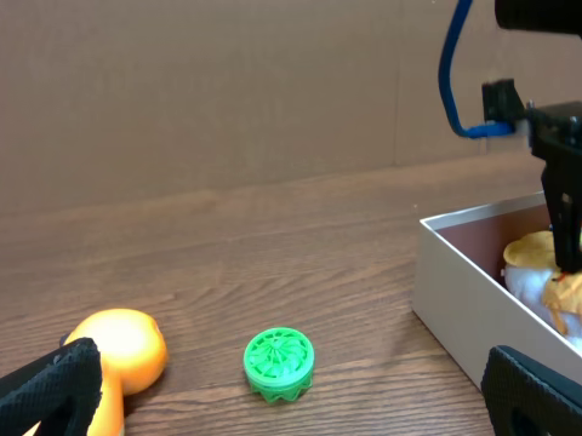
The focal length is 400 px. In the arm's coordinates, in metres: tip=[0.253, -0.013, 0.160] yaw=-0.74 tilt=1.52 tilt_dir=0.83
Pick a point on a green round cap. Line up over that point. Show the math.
Green round cap: at (278, 351)
Where the gripper would land: below the image
Error right in the image: about -0.022 m
Error up in the image: about 0.135 m
Image right, in the arm's axes = (cos(yaw), sin(yaw)) = (cos(-0.74), sin(-0.74)) = (0.738, -0.674)
Image up, in the arm's axes = (-sin(yaw), cos(yaw)) = (0.674, 0.738)
Move = error right * image right + error up * image up = -0.022 * (0.738, -0.674) + 0.135 * (0.674, 0.738) = (0.075, 0.114) m
Target = tip + move = (0.253, -0.013) + (0.075, 0.114) = (0.328, 0.101) m
Length of the move = sqrt(0.075^2 + 0.114^2) = 0.136 m
Lined up to begin with (within 0.02 m)? 0.136 >= 0.02, so no
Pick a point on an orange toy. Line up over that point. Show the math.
Orange toy: at (121, 328)
Where the gripper would land: below the image
Error right in the image: about -0.128 m
Error up in the image: about 0.134 m
Image right, in the arm's axes = (cos(yaw), sin(yaw)) = (cos(-0.74), sin(-0.74)) = (0.738, -0.674)
Image up, in the arm's axes = (-sin(yaw), cos(yaw)) = (0.674, 0.738)
Move = error right * image right + error up * image up = -0.128 * (0.738, -0.674) + 0.134 * (0.674, 0.738) = (-0.004, 0.185) m
Target = tip + move = (0.253, -0.013) + (-0.004, 0.185) = (0.249, 0.172) m
Length of the move = sqrt((-0.004)^2 + 0.185^2) = 0.185 m
Lined up to begin with (within 0.02 m)? 0.185 >= 0.02, so no
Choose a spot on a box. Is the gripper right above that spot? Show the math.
Box: at (469, 310)
Where the gripper would land: below the image
Error right in the image: about 0.110 m
Error up in the image: about 0.134 m
Image right, in the arm's axes = (cos(yaw), sin(yaw)) = (cos(-0.74), sin(-0.74)) = (0.738, -0.674)
Image up, in the arm's axes = (-sin(yaw), cos(yaw)) = (0.674, 0.738)
Move = error right * image right + error up * image up = 0.110 * (0.738, -0.674) + 0.134 * (0.674, 0.738) = (0.171, 0.025) m
Target = tip + move = (0.253, -0.013) + (0.171, 0.025) = (0.424, 0.012) m
Length of the move = sqrt(0.171^2 + 0.025^2) = 0.173 m
Lined up (within 0.02 m)? 0.173 >= 0.02, so no
